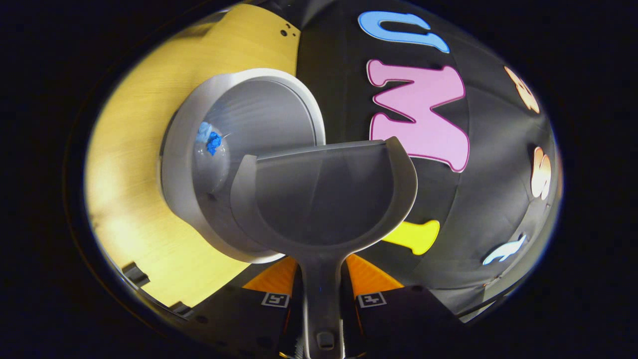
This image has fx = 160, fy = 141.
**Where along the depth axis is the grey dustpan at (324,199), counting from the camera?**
That's 16.4 cm.

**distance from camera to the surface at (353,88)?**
Maybe 42.4 cm.

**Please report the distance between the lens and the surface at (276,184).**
17.7 cm from the camera.

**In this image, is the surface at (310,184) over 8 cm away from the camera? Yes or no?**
Yes.

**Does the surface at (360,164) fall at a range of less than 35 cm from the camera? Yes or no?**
Yes.

